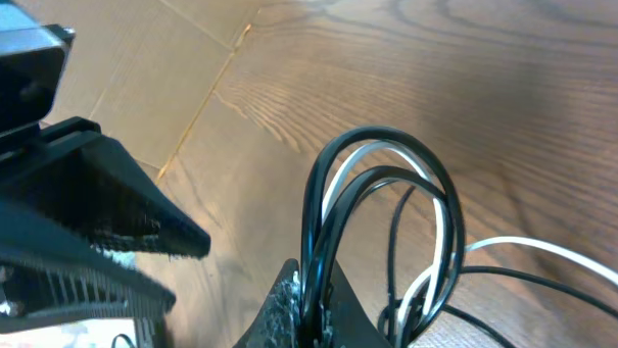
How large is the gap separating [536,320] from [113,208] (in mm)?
272

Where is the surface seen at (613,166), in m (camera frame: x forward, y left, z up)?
(0.226, -0.206, 0.005)

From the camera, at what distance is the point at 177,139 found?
904 mm

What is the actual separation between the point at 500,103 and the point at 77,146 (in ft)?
1.061

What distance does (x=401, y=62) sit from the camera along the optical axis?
0.412 m

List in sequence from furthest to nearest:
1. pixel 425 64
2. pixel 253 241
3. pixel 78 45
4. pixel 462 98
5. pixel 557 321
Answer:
pixel 78 45
pixel 253 241
pixel 425 64
pixel 462 98
pixel 557 321

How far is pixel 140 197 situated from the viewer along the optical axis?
0.526 feet

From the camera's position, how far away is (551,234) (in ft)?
0.771

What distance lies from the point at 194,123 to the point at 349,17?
0.529m

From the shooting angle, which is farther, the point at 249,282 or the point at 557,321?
the point at 249,282

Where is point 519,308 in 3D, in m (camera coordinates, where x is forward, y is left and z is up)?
(0.231, -0.146, -0.094)

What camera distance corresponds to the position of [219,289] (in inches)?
19.87

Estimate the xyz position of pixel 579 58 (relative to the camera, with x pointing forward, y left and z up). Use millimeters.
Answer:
(267, -218, 93)

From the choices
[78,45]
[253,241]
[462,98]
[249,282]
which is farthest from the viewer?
[78,45]

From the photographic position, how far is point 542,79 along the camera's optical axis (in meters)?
0.282

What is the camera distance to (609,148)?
0.231 m

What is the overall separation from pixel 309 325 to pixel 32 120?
0.154 metres

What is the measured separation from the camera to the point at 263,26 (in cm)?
81.7

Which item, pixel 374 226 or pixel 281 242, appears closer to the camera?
pixel 374 226

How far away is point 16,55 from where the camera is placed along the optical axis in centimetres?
11.2

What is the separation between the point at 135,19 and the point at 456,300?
0.841 metres

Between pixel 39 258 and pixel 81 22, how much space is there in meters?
0.790

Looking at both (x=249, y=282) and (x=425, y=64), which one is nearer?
(x=425, y=64)
